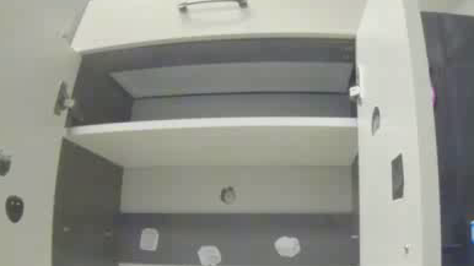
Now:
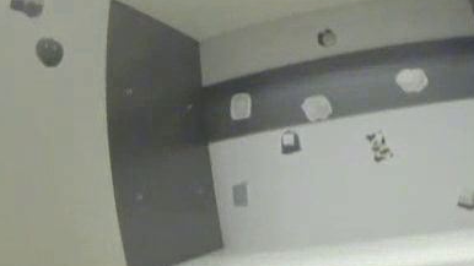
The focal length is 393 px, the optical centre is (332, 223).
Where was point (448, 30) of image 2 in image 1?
[327, 206]
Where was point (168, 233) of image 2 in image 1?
out of view
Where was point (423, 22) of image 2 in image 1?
[308, 194]
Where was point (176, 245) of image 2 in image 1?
out of view
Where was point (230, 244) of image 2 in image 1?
out of view
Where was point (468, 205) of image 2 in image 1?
out of view
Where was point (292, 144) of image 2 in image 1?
out of view
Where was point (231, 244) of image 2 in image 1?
out of view
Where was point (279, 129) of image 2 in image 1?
out of view
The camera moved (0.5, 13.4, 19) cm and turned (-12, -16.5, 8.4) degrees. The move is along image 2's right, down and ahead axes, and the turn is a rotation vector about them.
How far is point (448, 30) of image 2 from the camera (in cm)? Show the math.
Same point in image 1: (327, 206)
Lens distortion: too large to triangulate
Estimated depth ≈ 54.6 cm
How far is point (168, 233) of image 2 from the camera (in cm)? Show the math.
Same point in image 1: out of view, so can't triangulate
Estimated depth ≈ 50.9 cm
